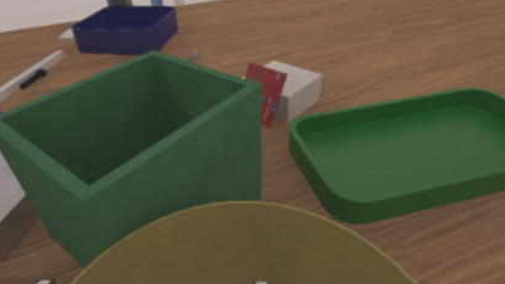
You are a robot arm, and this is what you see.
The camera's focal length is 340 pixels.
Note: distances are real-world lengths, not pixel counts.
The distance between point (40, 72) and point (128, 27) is 27.3 cm.
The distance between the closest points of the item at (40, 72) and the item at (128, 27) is 10.5 cm.
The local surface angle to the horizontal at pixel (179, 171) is 90 degrees.
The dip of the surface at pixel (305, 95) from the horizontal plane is 89 degrees.
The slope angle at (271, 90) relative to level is 62 degrees.
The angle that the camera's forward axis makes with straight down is 53 degrees.
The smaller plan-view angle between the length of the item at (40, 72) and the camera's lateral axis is 84 degrees.
